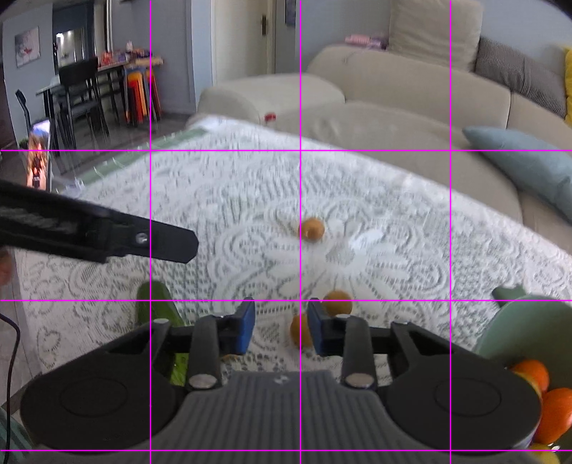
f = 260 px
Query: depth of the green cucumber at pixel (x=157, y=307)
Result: It's 17.8 cm away.
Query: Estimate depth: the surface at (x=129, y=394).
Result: I'd estimate 4.6 cm.
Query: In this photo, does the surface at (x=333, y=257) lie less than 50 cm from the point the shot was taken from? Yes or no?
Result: yes
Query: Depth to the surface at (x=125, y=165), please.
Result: Maybe 46.3 cm.
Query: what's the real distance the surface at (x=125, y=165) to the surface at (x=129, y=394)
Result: The distance is about 53.7 cm.
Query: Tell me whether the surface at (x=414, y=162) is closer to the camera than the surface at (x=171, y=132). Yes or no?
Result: yes
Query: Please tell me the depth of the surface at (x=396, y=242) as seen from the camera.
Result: I'd say 29.2 cm.
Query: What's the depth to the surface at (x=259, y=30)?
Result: 221.9 cm, roughly.
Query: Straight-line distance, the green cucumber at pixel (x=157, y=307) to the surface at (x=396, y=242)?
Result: Somewhere around 25.6 cm.
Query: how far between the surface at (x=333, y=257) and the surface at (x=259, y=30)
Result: Approximately 300.6 cm.
